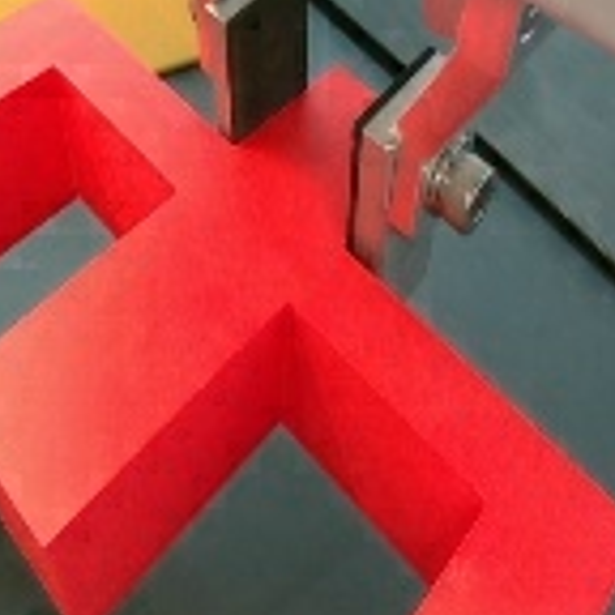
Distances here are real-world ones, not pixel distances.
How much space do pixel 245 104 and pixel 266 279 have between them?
33mm

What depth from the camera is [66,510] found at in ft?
0.330

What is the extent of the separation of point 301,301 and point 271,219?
1.7 cm

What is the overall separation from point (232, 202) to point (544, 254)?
0.232m

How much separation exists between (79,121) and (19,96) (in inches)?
0.53

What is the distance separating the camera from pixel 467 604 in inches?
3.89

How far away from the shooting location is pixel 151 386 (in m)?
0.113

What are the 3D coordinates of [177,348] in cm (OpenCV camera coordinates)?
(-2.3, 0.5, 11.8)

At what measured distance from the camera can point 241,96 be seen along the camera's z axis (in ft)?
0.465

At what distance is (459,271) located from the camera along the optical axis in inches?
12.16

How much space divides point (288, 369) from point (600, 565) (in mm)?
62

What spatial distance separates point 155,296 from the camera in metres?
0.123

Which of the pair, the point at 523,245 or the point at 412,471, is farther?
the point at 523,245

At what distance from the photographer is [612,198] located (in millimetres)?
328

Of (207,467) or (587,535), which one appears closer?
(587,535)

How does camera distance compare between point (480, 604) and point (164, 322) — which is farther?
point (164, 322)

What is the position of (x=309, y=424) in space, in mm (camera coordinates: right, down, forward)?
(0, 18, 138)

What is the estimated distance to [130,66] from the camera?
15.7 cm

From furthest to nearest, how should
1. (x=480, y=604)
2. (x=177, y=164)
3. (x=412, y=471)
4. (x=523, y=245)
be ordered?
(x=523, y=245) > (x=177, y=164) > (x=412, y=471) > (x=480, y=604)

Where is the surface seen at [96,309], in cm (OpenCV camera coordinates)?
(-3.9, 0.0, 12.0)

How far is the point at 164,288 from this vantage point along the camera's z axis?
12.4 cm

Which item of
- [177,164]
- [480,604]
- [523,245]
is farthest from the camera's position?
[523,245]
